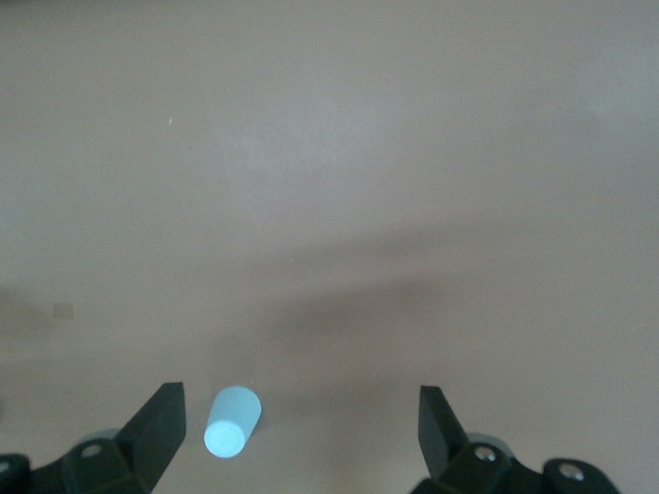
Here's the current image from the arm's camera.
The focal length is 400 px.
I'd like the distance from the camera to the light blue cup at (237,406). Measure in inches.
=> 22.8 in
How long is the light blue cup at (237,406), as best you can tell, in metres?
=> 0.105 m
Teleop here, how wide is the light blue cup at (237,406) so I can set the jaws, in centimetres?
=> 6.3 cm
